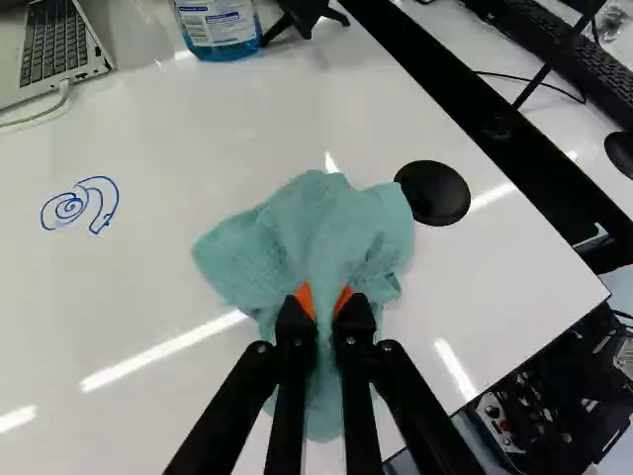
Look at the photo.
Input: What is the true 3D distance from the black round disc at pixel x=433, y=195 to the blue scribble at pixel x=68, y=207?
Output: 16.1 inches
Input: Report the point-to-point distance between the spray bottle at pixel x=220, y=25 and the white table at pixel x=148, y=277.
Output: 13.2 inches
Input: Estimate the distance from the camera to the black round disc at pixel x=433, y=195.
Output: 10.7 inches
Input: Estimate the distance that separates pixel x=457, y=398 and pixel x=76, y=283.
Output: 14.4 inches
Input: What's the range from the camera to the white table at pixel x=148, y=277?
Output: 9.0 inches
Input: In terms of depth, which comes first from the camera: the spray bottle at pixel x=220, y=25 or pixel x=495, y=318?
Output: Pixel x=495, y=318
Input: So how far away from us is pixel x=457, y=398 in this picture?
Output: 7.8 inches
Input: From where the camera is, is pixel x=114, y=389 the more distant one compared to the blue scribble at pixel x=68, y=207? Return a boolean.
Output: False
